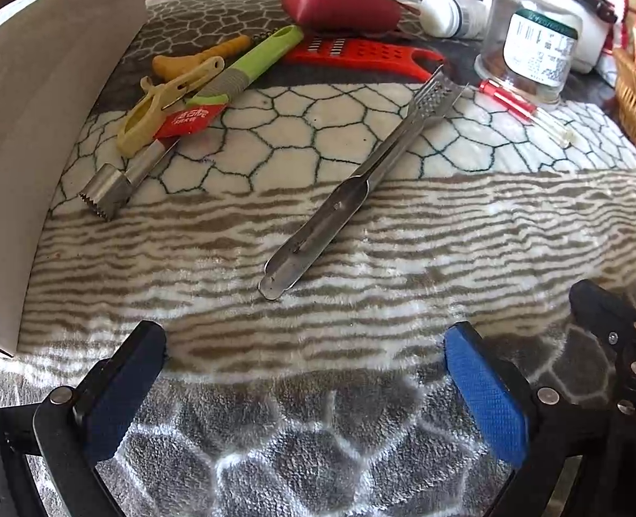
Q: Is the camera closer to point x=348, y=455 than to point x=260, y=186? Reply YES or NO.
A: YES
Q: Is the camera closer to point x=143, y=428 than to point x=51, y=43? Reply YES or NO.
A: YES
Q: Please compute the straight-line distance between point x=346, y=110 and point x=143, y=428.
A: 19.1 centimetres
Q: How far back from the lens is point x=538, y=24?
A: 15.6 centimetres
